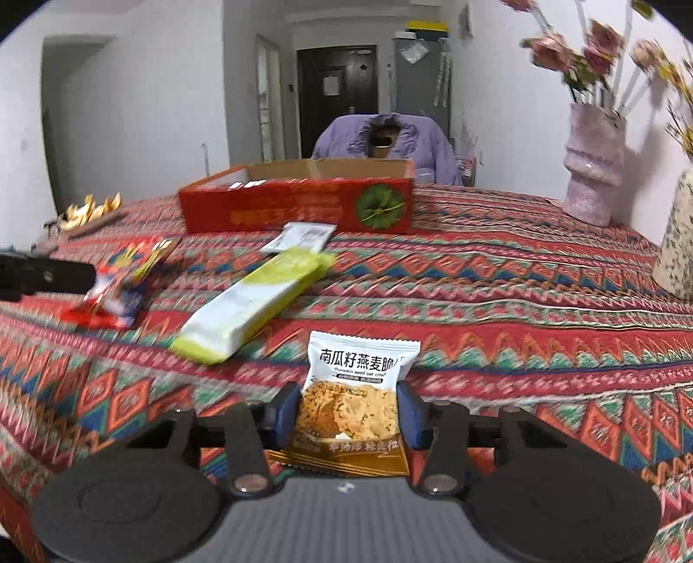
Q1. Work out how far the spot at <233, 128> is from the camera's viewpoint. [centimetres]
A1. 249.3 centimetres or so.

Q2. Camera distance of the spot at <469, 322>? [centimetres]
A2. About 22.5 centimetres.

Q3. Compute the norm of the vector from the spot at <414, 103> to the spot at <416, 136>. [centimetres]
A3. Close to 187.9 centimetres.

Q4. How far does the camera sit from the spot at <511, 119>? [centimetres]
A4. Close to 111.4 centimetres.

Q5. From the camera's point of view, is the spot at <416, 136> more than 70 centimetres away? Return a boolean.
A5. True

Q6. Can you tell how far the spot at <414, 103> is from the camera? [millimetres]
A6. It's about 2467 millimetres away.

